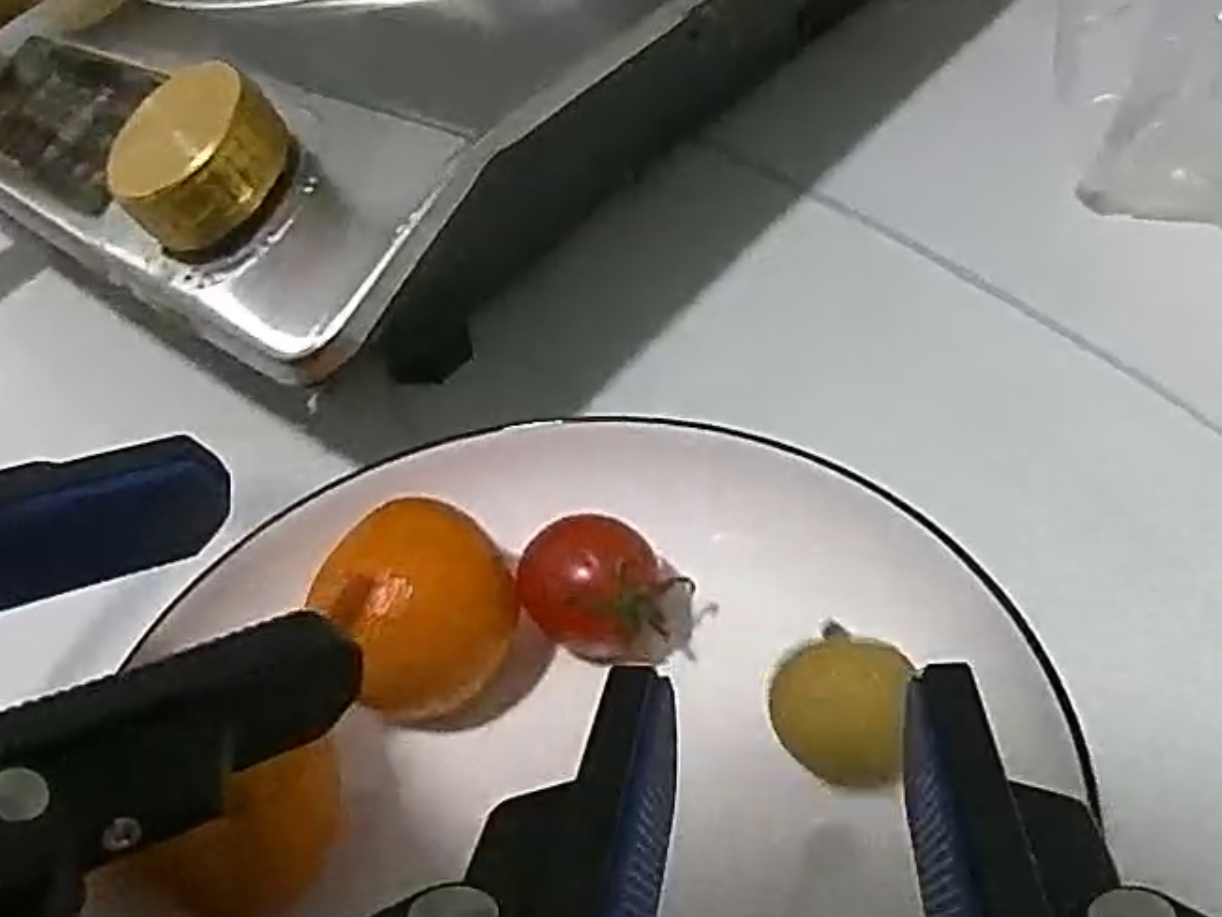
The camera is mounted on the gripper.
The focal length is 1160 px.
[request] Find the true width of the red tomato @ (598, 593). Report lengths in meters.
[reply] roughly 0.032m
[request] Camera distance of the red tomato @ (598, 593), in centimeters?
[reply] About 20.1cm.
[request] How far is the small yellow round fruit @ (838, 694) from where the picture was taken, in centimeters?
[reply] Approximately 17.8cm.
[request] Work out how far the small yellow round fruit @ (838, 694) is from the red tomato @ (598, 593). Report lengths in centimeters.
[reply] Roughly 4.9cm.
